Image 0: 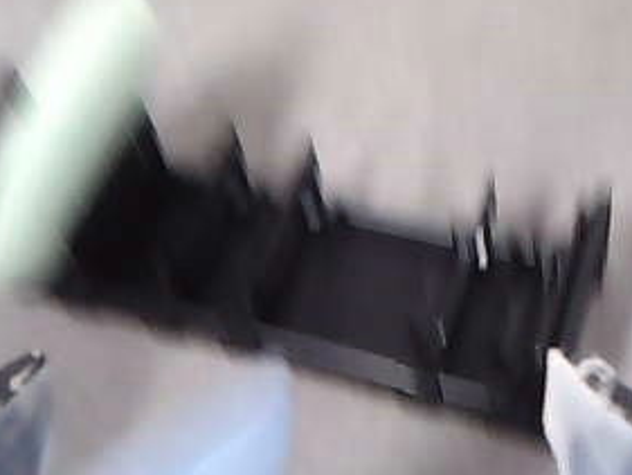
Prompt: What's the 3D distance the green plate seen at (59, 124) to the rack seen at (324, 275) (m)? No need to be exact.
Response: 0.19 metres

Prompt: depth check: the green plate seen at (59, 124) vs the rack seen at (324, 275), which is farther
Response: the rack

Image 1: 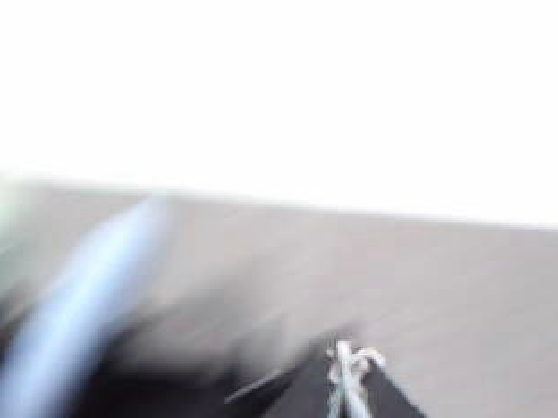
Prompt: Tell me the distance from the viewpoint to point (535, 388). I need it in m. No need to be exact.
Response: 0.64 metres

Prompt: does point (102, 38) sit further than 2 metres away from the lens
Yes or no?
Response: no

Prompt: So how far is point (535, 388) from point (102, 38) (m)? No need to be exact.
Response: 0.58 metres

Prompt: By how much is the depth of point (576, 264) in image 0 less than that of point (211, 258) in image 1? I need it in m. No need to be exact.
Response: 0.30 metres

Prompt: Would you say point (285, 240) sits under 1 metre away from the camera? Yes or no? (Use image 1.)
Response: yes

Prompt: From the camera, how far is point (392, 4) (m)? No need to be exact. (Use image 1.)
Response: 0.78 metres

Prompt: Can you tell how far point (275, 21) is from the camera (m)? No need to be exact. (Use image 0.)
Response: 0.78 metres

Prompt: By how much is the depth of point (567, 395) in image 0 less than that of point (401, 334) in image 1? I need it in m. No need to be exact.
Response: 0.58 metres

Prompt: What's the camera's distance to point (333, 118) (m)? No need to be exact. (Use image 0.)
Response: 0.72 metres

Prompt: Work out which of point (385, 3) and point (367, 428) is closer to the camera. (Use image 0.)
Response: point (367, 428)

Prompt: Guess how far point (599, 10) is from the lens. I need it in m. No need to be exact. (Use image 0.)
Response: 0.74 metres

